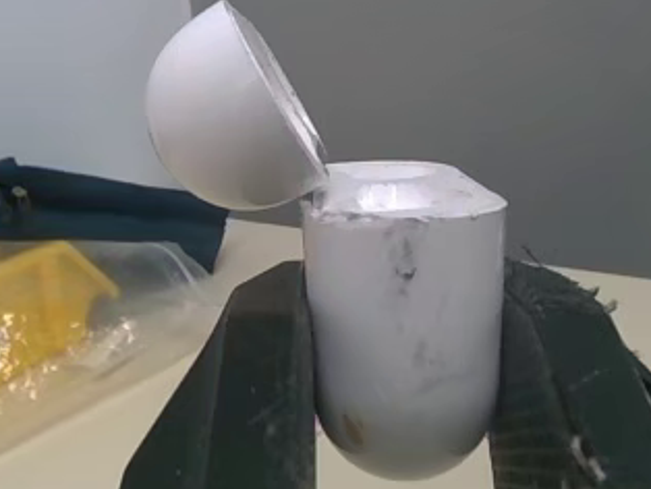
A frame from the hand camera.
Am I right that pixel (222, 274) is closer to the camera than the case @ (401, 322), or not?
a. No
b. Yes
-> a
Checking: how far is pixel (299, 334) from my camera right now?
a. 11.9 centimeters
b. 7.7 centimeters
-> b
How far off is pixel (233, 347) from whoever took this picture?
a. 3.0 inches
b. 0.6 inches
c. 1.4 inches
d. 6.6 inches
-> a
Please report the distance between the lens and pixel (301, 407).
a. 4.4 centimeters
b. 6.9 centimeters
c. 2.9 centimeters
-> b
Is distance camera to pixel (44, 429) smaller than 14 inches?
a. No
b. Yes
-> a
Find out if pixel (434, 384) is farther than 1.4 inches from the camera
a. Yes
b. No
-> a
